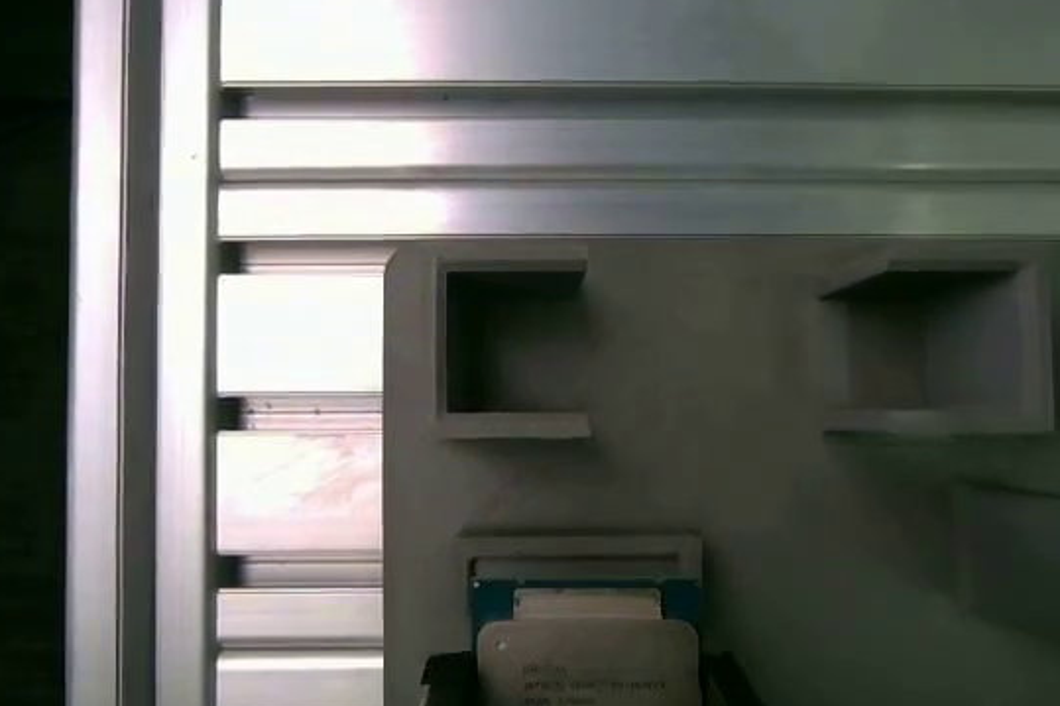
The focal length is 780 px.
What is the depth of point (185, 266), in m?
0.20
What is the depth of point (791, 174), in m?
0.20
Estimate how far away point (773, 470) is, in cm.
19.3
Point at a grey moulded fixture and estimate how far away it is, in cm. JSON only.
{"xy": [937, 343], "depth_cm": 18.9}
